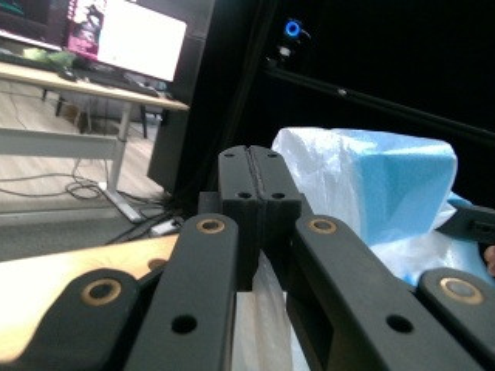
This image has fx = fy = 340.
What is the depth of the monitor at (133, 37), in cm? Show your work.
Real size ~ 56.7 cm
Opposite edges: (70, 19), (180, 51)
Size in the image = sqrt((180 - 70)**2 + (51 - 19)**2) = 115 px
Depth = focal length * real size / size in the image = 340 * 56.7 / 115 = 167.6 cm
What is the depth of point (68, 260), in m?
0.521
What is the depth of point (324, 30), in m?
1.425
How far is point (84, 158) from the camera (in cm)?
199.2
